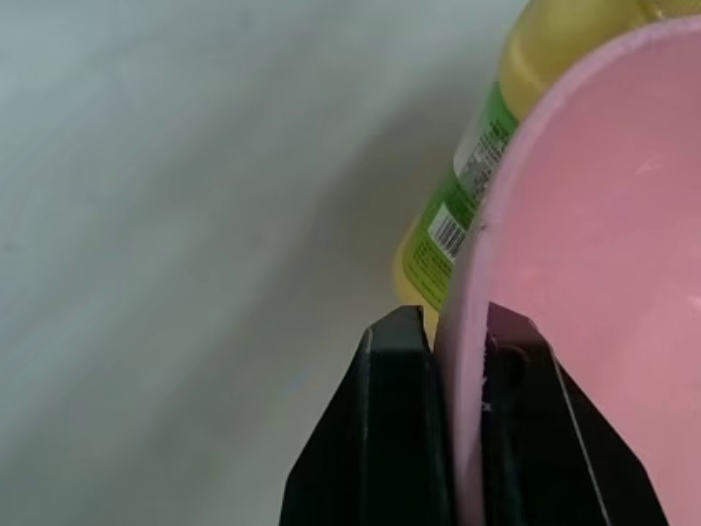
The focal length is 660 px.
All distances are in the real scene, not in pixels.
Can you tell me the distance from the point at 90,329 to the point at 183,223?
50 mm

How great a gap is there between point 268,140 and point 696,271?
0.182 meters

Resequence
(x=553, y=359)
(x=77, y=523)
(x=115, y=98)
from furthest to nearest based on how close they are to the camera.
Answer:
(x=115, y=98)
(x=77, y=523)
(x=553, y=359)

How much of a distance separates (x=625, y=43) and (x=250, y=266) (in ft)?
0.586

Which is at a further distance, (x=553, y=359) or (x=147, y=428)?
(x=147, y=428)

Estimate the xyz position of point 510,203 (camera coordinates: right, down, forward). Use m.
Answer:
(0.019, -0.007, 0.077)

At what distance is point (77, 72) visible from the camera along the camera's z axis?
27.8cm

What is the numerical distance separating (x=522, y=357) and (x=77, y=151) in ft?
0.761

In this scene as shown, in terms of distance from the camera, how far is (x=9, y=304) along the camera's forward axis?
23.2 cm

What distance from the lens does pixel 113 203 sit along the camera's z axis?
0.253 m

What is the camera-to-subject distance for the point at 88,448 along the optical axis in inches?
8.50

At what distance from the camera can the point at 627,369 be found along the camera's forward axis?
0.131 m

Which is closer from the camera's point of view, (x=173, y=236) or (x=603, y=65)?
(x=603, y=65)

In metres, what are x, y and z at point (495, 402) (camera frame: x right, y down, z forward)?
(0.015, 0.015, 0.068)

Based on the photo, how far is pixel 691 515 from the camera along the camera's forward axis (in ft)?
0.415

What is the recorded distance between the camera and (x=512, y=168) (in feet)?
0.257

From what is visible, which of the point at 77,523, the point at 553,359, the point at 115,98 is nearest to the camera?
the point at 553,359

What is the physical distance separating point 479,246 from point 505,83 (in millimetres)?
94

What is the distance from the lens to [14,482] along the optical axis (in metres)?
0.210

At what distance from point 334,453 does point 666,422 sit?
0.093 m

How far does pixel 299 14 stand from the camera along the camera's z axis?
0.307 meters

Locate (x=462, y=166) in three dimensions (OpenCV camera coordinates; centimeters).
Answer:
(3.2, -2.7, 18.5)
